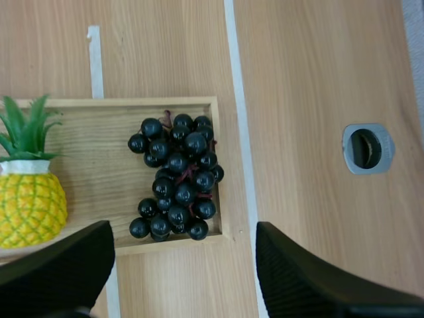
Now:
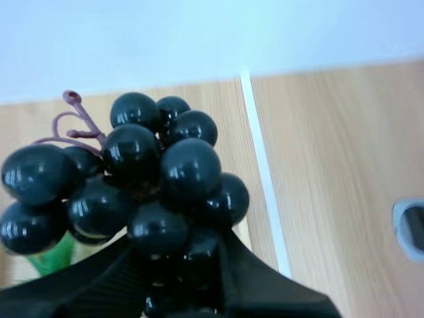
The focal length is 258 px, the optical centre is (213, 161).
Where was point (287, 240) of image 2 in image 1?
[253, 150]
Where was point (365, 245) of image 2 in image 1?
[318, 159]
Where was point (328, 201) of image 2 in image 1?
[292, 119]
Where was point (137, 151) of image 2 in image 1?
moved
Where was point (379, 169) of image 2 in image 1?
[338, 96]
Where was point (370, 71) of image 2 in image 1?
[344, 3]
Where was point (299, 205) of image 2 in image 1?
[267, 120]
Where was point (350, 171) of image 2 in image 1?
[314, 94]
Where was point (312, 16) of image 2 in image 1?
out of view
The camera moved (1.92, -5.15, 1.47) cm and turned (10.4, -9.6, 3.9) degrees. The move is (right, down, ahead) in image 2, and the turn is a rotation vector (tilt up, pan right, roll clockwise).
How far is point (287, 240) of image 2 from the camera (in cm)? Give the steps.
Match in image 1: (253, 150)
Lens distortion: small
Corrected for the turn = (253, 150) rotated by (-10.4, 9.6, -3.9) degrees = (300, 193)
Shift in y = 193 - 240 = -47 px
Pixels from centre = 193 - 161 = 32 px
Depth = (focal length · move down - pixels from centre · move ahead) / shift = (258 · (-5.15) - 32 · 1.47) / (-47) = (-1328.7 - 47.04) / (-47) = -1375.74 / (-47) = 29.3 cm
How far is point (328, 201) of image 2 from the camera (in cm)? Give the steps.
Match in image 1: (292, 119)
Lens distortion: small
Corrected for the turn = (292, 119) rotated by (-10.4, 9.6, -3.9) degrees = (339, 158)
Shift in y = 158 - 201 = -43 px
Pixels from centre = 158 - 161 = -3 px
Depth = (focal length · move down - pixels from centre · move ahead) / shift = (258 · (-5.15) - (-3) · 1.47) / (-43) = (-1328.7 - (-4.41)) / (-43) = -1324.29 / (-43) = 30.8 cm
